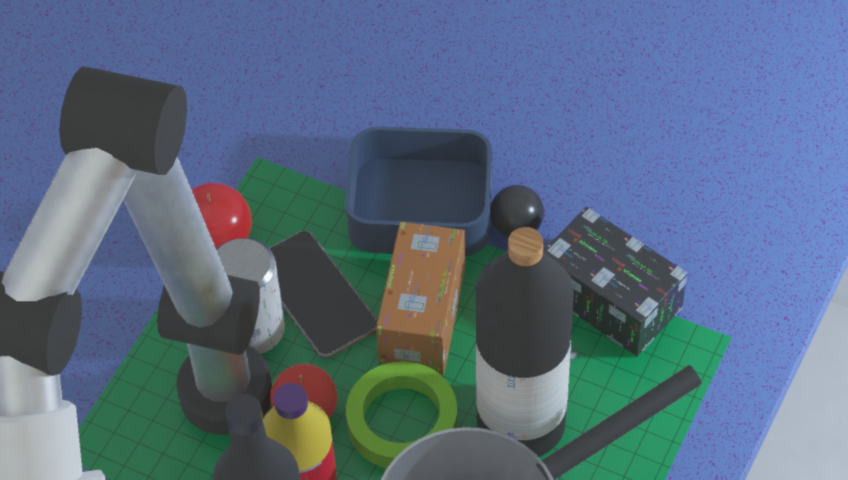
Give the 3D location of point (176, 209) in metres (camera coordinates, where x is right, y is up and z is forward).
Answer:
(-0.202, 0.025, 1.709)

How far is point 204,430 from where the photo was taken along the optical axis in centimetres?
206.0

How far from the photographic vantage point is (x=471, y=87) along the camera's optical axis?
7.573ft

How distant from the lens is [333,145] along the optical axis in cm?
226.7

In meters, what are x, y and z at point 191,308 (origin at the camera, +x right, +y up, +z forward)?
(-0.210, -0.062, 1.884)

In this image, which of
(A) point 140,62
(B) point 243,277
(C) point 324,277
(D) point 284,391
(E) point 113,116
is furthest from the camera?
(A) point 140,62

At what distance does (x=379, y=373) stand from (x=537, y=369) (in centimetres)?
22.5

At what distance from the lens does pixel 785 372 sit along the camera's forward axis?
2.089 metres

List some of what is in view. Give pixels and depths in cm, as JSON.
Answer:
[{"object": "bottle", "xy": [302, 432], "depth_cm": 188.1}, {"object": "box", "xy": [618, 280], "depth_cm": 207.7}]

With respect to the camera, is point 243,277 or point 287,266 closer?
point 243,277

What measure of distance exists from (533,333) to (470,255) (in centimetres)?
33.9

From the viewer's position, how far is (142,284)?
7.118 feet

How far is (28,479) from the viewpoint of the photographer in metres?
1.620

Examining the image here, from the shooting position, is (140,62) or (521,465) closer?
(521,465)

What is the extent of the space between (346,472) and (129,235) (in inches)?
14.60

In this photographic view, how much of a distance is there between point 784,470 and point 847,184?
26.33 inches

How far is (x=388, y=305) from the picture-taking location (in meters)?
2.059

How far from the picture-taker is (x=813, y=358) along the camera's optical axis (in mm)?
2877
